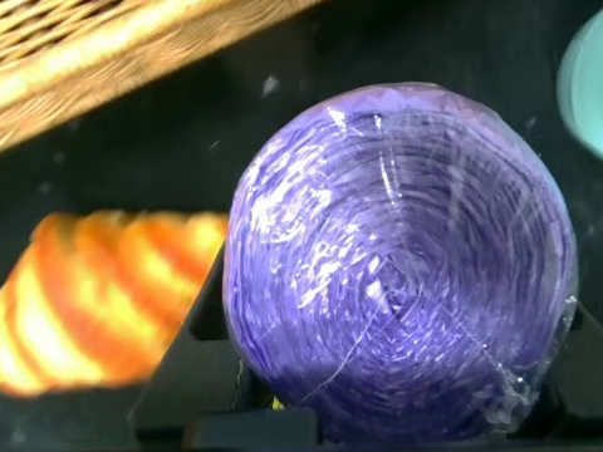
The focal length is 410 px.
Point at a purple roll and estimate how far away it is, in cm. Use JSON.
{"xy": [398, 251], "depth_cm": 7.0}
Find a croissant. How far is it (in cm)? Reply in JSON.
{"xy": [78, 301], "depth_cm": 15.6}
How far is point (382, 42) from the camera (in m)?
0.181
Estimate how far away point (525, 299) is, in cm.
7.0
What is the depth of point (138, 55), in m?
0.150
